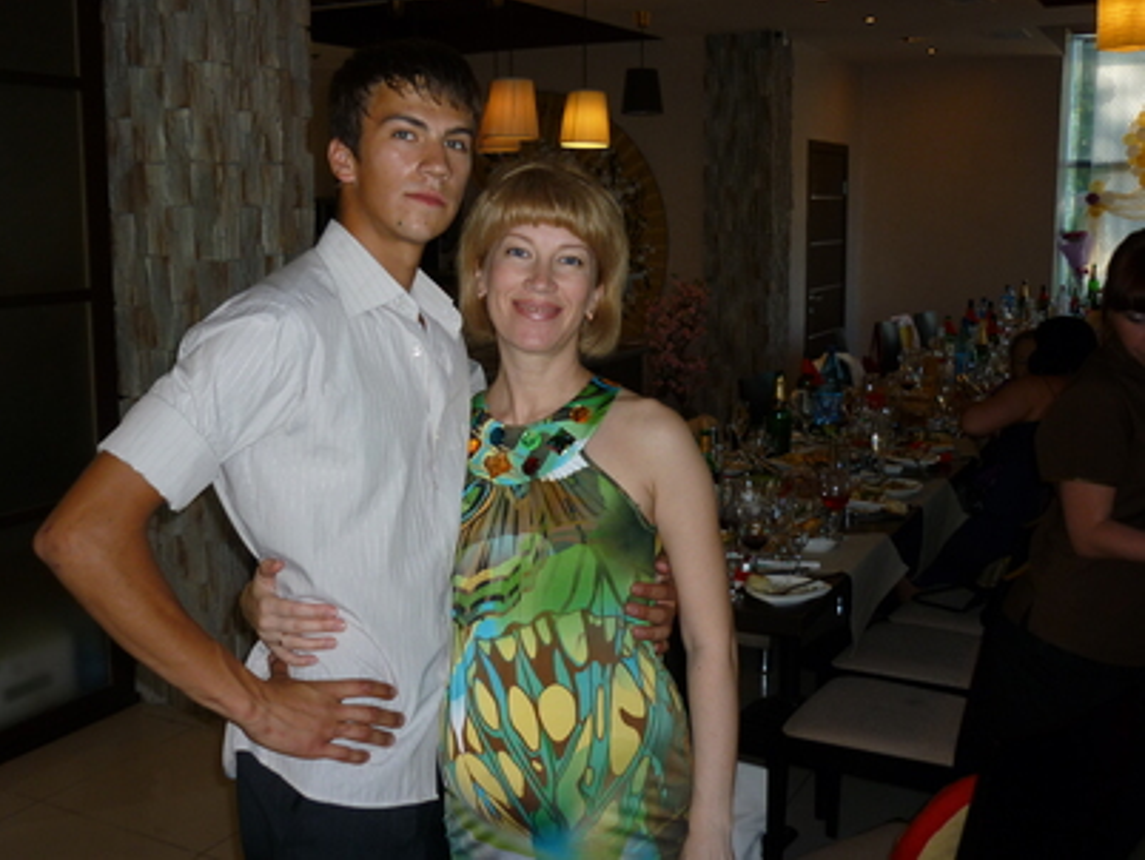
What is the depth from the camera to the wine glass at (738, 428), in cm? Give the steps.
Opposite edges: (745, 404), (733, 449)
Actual size across the view ~ 17.3 cm
Size in the image = sqrt((745 - 733)**2 + (449 - 404)**2) = 47 px
Focal length ~ 1220 px
Depth = focal length * actual size / size in the image = 1220 * 17.3 / 47 = 449.1 cm
